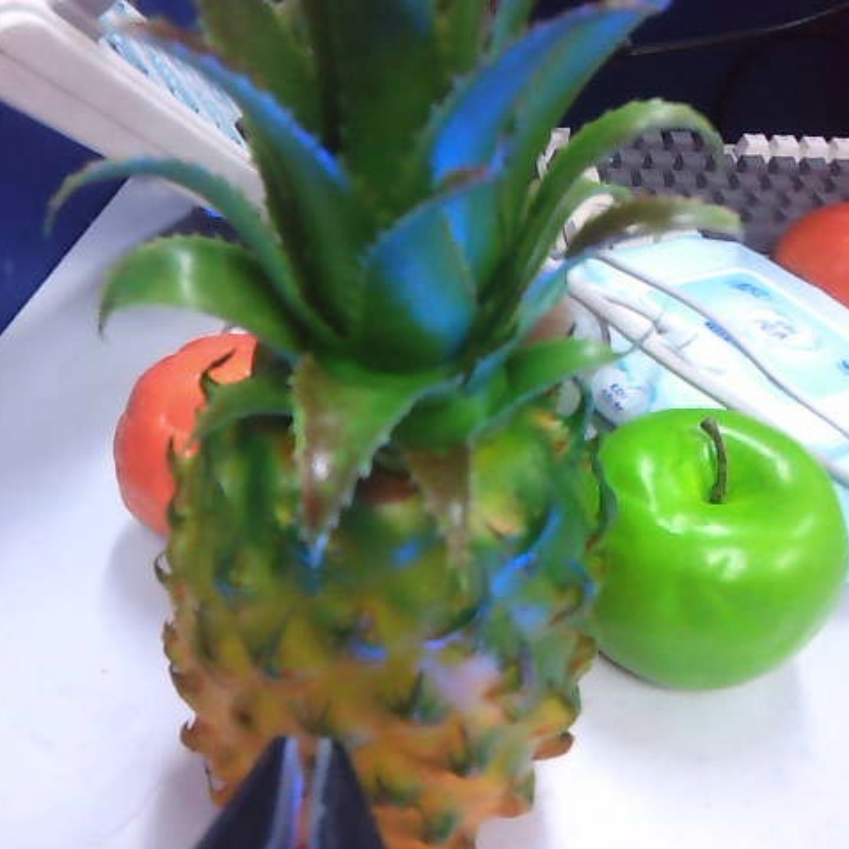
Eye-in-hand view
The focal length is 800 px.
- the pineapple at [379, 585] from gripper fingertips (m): 0.038
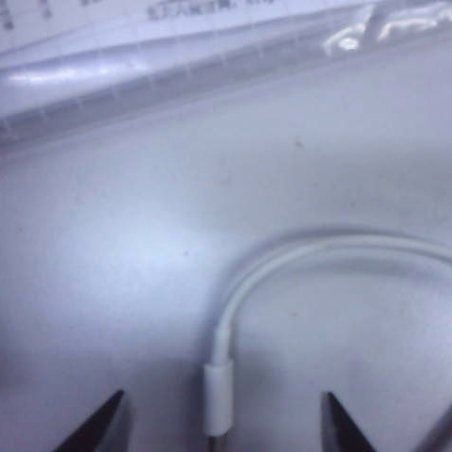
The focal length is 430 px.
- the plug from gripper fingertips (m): 0.026
